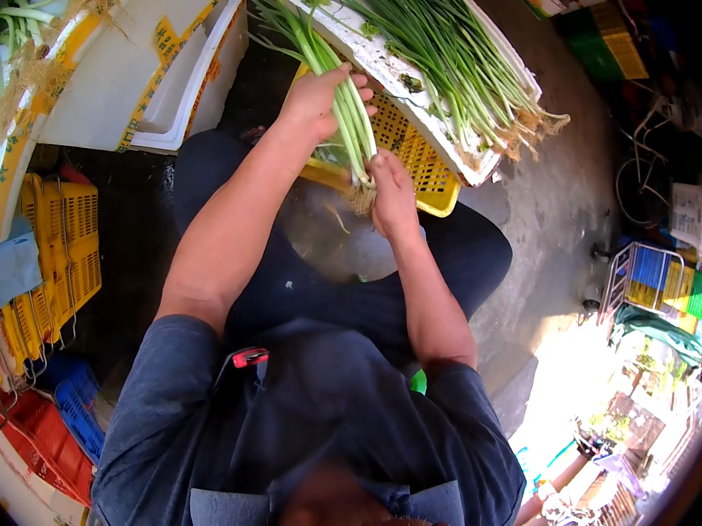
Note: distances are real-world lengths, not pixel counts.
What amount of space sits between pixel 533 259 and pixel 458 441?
136.7cm

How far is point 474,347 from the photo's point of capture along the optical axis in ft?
1.267

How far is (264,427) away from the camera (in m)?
0.172

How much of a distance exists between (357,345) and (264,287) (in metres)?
0.157

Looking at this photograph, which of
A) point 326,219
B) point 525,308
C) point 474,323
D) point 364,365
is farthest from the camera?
point 525,308

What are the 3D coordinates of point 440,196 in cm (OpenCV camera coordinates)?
(21.3, -15.4, 59.9)

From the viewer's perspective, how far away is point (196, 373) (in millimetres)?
194

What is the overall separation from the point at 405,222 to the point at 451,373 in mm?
224

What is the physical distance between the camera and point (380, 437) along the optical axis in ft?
0.634

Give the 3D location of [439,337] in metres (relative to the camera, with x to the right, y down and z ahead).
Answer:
(0.136, 0.113, 0.383)

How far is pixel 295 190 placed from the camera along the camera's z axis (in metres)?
0.815

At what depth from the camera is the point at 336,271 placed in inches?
36.52

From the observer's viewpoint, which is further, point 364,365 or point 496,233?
point 496,233

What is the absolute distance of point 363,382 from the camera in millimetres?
274

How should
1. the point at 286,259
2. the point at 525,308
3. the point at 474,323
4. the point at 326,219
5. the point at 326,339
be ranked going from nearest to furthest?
the point at 326,339
the point at 286,259
the point at 326,219
the point at 474,323
the point at 525,308

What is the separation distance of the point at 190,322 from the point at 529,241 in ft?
4.825

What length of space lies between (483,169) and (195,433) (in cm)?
65.2

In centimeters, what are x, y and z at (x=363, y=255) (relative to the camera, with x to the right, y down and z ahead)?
(4.4, -2.7, 93.4)

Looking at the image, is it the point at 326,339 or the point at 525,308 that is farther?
the point at 525,308

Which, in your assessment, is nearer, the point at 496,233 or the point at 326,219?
the point at 496,233

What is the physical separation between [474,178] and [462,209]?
0.111m

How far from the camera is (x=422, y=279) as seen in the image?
378 mm

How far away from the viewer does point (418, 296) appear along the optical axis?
39.2 centimetres
